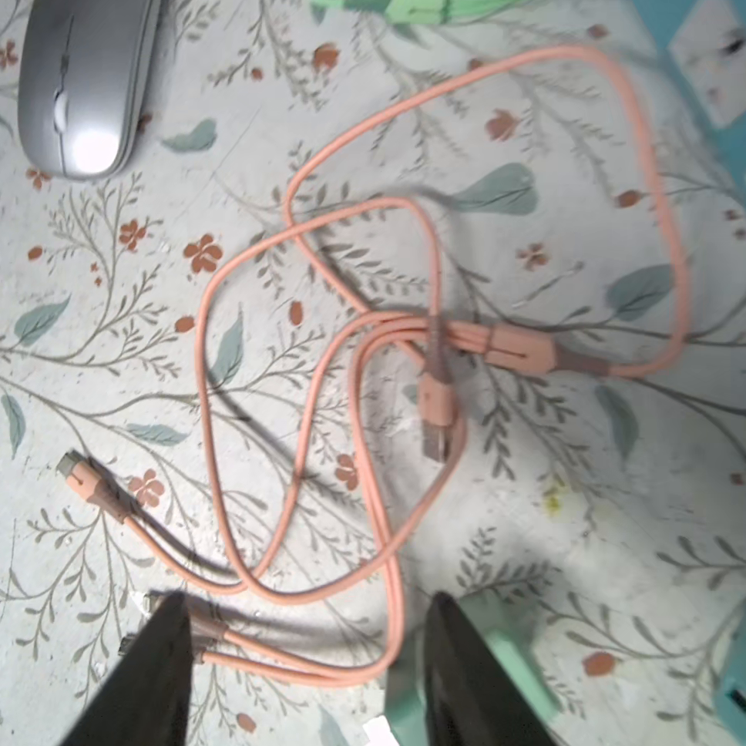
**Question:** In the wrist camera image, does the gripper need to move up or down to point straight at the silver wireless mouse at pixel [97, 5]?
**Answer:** In the wrist camera image, pointing straight at the silver wireless mouse at pixel [97, 5] requires the gripper to move up.

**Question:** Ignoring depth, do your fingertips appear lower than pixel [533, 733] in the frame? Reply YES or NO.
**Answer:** NO.

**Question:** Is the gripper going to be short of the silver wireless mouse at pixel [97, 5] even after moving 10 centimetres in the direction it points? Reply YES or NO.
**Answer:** YES

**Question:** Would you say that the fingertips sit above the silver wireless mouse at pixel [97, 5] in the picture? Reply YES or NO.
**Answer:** NO.

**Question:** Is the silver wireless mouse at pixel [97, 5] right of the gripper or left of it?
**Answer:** The lateral correction needed for the silver wireless mouse at pixel [97, 5] is to the left.

